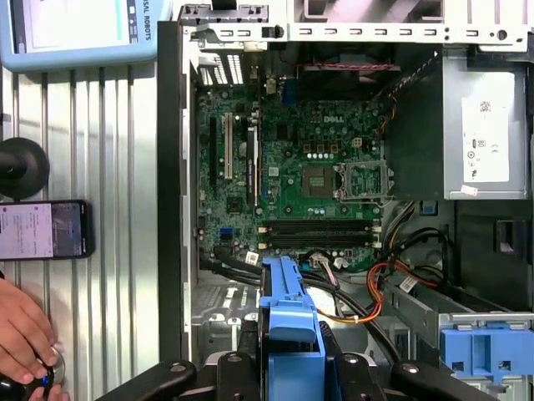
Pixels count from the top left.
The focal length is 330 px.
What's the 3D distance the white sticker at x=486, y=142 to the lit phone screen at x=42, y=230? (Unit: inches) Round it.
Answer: I get 21 in.
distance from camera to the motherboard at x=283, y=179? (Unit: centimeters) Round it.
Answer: Somewhere near 44 cm.
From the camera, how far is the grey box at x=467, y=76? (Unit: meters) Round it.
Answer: 0.30 m or so.
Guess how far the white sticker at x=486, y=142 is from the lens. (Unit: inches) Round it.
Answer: Somewhere near 12 in.
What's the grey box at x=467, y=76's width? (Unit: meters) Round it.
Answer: Best guess: 0.15 m.
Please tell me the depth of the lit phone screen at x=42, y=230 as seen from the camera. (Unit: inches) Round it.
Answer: Close to 17 in.
